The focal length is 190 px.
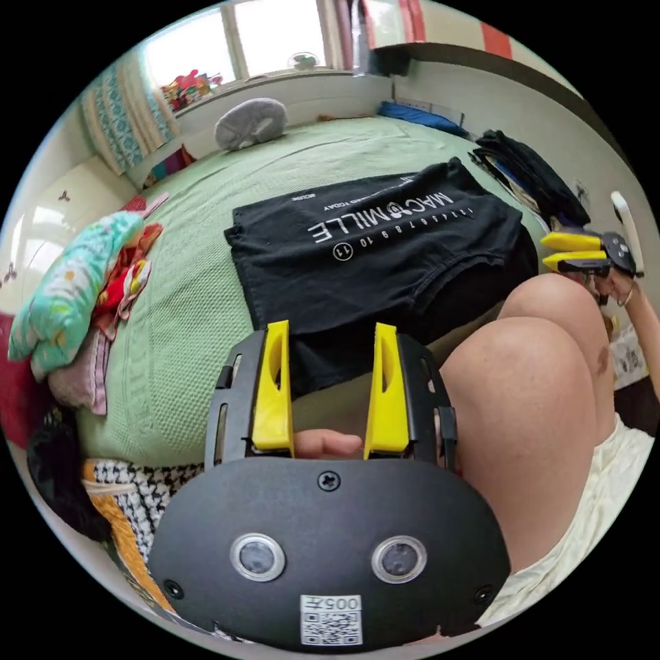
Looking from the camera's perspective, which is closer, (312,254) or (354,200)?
(312,254)

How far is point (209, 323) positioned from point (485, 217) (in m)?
0.518

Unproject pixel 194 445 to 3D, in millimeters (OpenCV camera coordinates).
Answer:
(-188, 151, 196)

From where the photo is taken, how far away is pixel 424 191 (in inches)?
11.95

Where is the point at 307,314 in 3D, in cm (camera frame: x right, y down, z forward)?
(-3.0, -2.4, 22.9)

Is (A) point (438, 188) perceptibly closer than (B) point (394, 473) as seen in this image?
No

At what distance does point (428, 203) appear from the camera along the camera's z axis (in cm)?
29.0

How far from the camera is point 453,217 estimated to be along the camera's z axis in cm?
26.8

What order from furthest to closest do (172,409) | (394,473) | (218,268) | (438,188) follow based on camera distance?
1. (438,188)
2. (218,268)
3. (172,409)
4. (394,473)

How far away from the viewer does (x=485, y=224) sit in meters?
0.257

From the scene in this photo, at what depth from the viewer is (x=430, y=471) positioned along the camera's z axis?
0.048 metres

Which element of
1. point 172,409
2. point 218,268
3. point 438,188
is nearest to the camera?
point 172,409

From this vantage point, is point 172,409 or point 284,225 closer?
point 172,409

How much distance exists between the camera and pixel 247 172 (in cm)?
43.2

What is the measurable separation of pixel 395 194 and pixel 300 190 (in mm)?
187

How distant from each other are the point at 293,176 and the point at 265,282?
0.337 metres

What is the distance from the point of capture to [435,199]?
29.6 cm

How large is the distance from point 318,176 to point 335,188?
0.279ft

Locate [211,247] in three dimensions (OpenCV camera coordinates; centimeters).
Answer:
(-21.5, -15.3, 28.2)

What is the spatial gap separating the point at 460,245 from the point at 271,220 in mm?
311

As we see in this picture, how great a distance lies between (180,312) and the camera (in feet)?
0.826

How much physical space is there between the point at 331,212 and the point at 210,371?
30.3cm

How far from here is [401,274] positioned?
0.235 meters
